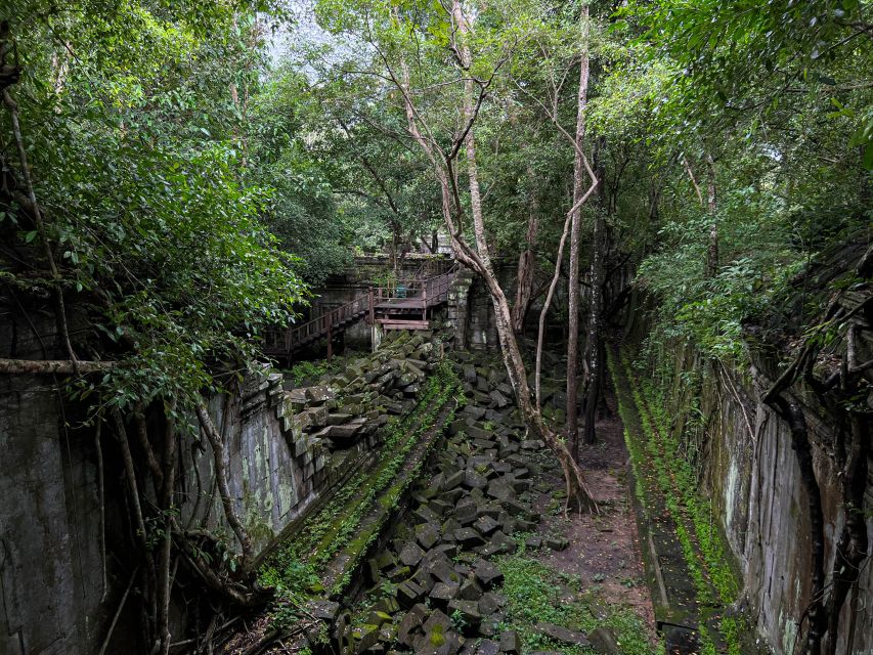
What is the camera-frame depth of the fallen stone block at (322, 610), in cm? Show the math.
Edge pixels: (310, 607), (339, 607)
True span parallel to the image plane ≈ 32.4 cm
Span in the image = 339 − 310 = 29 px
Focal length ≈ 490 px
Distance from the camera = focal length × true span / span in the image = 490 × 32.4 / 29 = 547.4 cm
